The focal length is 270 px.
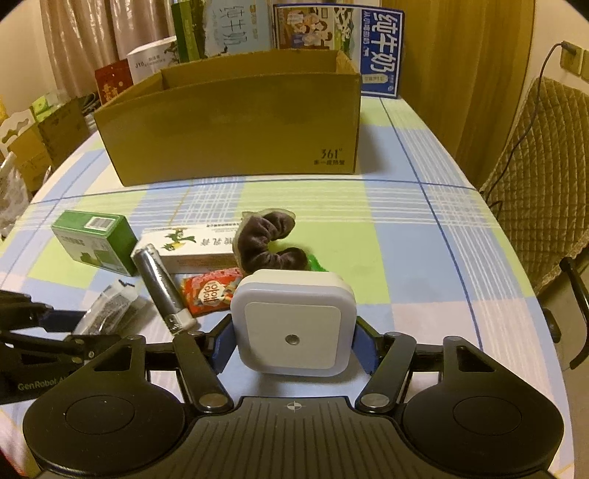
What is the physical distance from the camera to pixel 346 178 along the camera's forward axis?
332 mm

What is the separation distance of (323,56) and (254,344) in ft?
1.509

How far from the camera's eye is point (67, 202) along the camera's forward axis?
352mm

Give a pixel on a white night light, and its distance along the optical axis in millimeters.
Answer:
(295,324), 119 millimeters

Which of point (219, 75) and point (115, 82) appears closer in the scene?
point (219, 75)

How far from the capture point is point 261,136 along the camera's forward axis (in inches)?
11.66

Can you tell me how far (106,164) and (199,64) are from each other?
0.256 m

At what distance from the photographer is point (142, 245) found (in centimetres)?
23.3

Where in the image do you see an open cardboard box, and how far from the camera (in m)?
[236,122], 0.281 m

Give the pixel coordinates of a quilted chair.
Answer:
(538,192)

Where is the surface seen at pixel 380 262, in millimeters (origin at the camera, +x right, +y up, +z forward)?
(78, -7, 242)

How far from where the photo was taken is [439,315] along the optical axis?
20.1 centimetres

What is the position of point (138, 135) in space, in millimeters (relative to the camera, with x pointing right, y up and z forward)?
(-199, 153, 288)

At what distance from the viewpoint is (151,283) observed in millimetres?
203

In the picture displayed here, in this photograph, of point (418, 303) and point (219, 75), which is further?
point (219, 75)

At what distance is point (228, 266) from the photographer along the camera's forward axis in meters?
0.233

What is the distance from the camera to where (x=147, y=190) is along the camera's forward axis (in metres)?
0.344

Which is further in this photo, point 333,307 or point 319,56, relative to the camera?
point 319,56

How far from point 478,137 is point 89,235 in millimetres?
1003

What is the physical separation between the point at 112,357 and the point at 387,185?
32.7 centimetres
